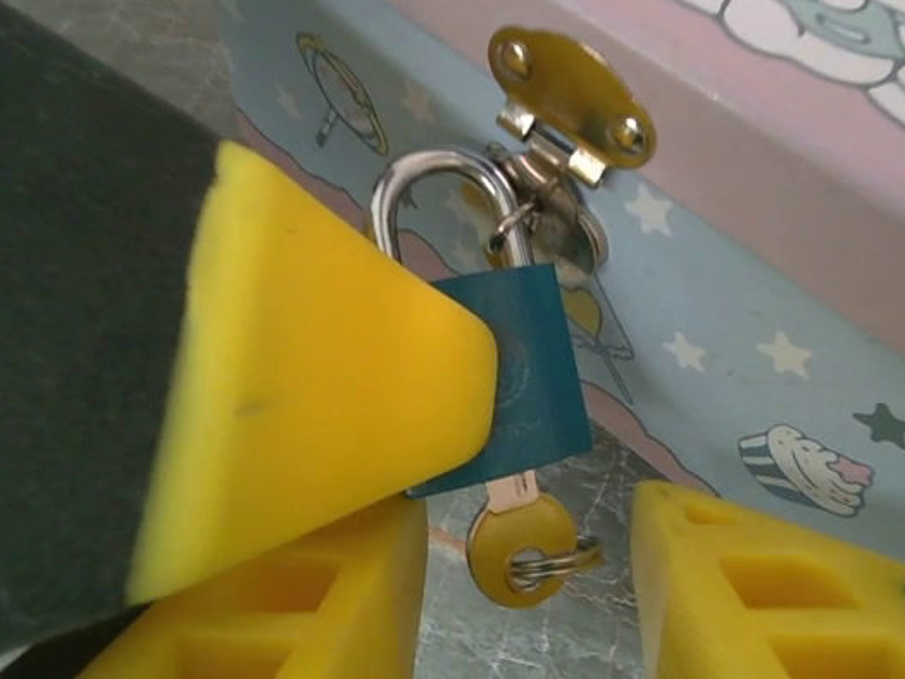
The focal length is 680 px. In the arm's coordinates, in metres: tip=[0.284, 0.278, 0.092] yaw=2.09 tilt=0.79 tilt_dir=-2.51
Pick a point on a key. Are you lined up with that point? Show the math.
Key: pixel (516, 555)
Spot straight below the gripper: (531, 513)
Offset right in the picture ≈ -0.001 m
Offset up in the picture ≈ -0.005 m
Picture right, in the arm's axes = (cos(yaw), sin(yaw)) = (cos(2.09), sin(2.09)) = (-0.496, 0.868)
Picture up, in the arm's axes = (-sin(yaw), cos(yaw)) = (-0.868, -0.496)
Move = offset right × picture right + offset up × picture up = -0.001 × (-0.496, 0.868) + (-0.005) × (-0.868, -0.496) = (0.005, 0.002) m
New position = tip + move = (0.284, 0.278) + (0.005, 0.002) = (0.289, 0.280) m
Length of the move = √(0.005² + 0.002²) = 0.005 m
Lined up (within 0.02 m)? 0.005 < 0.02, so yes
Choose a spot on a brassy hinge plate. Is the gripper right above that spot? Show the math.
Brassy hinge plate: pixel (574, 100)
Spot straight below the gripper: (531, 513)
Offset right in the picture ≈ 0.009 m
Offset up in the picture ≈ 0.046 m
Picture right, in the arm's axes = (cos(yaw), sin(yaw)) = (cos(2.09), sin(2.09)) = (-0.496, 0.868)
Picture up, in the arm's axes = (-sin(yaw), cos(yaw)) = (-0.868, -0.496)
Move = offset right × picture right + offset up × picture up = 0.009 × (-0.496, 0.868) + 0.046 × (-0.868, -0.496) = (-0.044, -0.015) m
New position = tip + move = (0.284, 0.278) + (-0.044, -0.015) = (0.240, 0.263) m
Length of the move = √((-0.044)² + (-0.015)²) = 0.046 m
Lined up (within 0.02 m)? 0.046 ≥ 0.02, so no
